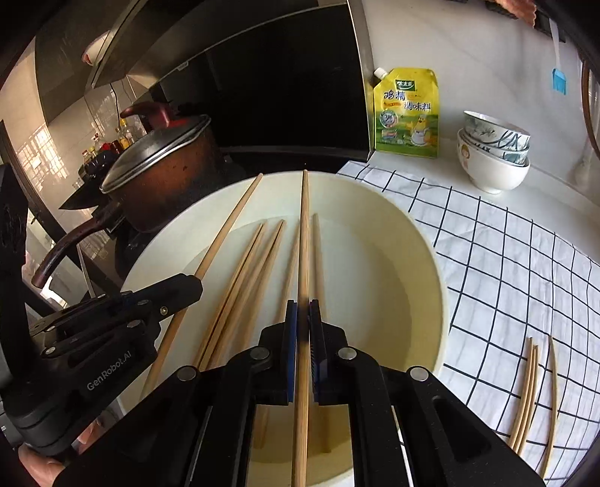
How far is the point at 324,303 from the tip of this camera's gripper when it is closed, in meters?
0.07

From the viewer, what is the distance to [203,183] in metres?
0.27

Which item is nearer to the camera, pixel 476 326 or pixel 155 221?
pixel 476 326

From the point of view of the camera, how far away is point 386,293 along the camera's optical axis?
19.2 cm

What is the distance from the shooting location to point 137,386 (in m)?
0.14

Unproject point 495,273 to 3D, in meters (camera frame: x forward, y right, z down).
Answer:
(0.195, 0.223, 0.020)

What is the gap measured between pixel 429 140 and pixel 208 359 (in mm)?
470

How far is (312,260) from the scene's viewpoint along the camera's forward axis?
0.23 meters

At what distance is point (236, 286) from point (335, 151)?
0.33m

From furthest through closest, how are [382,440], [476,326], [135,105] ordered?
[135,105]
[476,326]
[382,440]

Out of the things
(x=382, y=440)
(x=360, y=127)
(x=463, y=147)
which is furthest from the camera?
(x=360, y=127)

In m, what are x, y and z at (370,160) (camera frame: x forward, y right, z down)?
(0.385, 0.126, -0.174)

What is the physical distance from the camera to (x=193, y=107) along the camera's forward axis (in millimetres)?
501

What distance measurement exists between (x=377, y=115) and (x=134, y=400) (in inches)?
21.00

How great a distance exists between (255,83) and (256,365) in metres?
0.50

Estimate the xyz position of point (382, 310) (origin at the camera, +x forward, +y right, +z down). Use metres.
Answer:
(0.184, 0.069, 0.046)

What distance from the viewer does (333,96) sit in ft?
1.08

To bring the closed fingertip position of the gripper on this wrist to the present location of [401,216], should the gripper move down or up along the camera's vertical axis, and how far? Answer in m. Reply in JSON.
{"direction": "up", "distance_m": 0.068}

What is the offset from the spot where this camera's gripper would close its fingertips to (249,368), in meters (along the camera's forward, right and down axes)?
(-0.060, -0.018, 0.001)

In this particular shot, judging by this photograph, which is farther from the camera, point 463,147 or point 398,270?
point 463,147

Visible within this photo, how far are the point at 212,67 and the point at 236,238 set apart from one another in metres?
0.44

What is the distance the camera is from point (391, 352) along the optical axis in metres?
0.16

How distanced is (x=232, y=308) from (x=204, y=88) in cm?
55.2

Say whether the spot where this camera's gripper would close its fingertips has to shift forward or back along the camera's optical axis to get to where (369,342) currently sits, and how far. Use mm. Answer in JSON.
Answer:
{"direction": "forward", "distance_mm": 40}

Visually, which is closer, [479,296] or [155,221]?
[479,296]

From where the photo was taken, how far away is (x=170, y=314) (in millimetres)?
116

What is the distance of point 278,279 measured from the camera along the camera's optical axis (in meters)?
0.23
